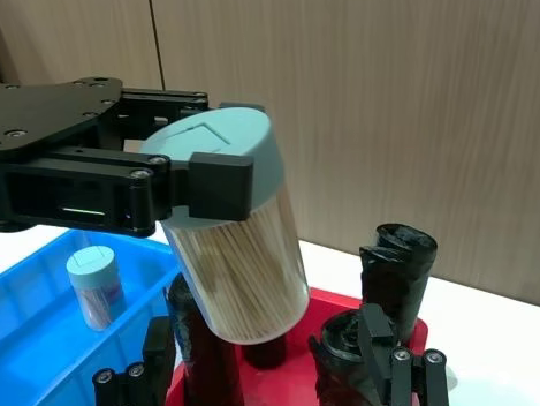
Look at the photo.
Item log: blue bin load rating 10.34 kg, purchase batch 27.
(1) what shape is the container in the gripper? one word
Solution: Cylindrical
(2) Please report the distance between the lens and the point at (249, 197). (Unit: inches) Roughly is fine. Answer in a sentence.
Solution: The camera is 5 in from the point at (249, 197).
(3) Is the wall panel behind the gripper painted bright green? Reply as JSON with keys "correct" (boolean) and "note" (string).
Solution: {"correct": false, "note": "The panel is a beige-brown wood grain, not bright green."}
(4) Need to know if the point at (166, 100) is further from the camera than the swab tub at (236, 263).
Solution: Yes
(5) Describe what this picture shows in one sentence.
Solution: A black robot gripper holds a clear tub of thin sticks by its lid above a blue bin and a red bin on a white surface, with black plastic-wrapped items in the red one and a wood-grain panel behind.
(6) Estimate the camera's range to the point at (221, 255). (Unit: inches) Roughly is fine. Answer in a sentence.
Solution: Its depth is about 6 in.
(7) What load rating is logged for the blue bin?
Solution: The blue bin's logged load rating is 10.34 kg.
(8) What's the z-distance of the point at (464, 315) from the camera, in inches? Roughly is fine. Tell me briefly.
Solution: Depth: 20 in.
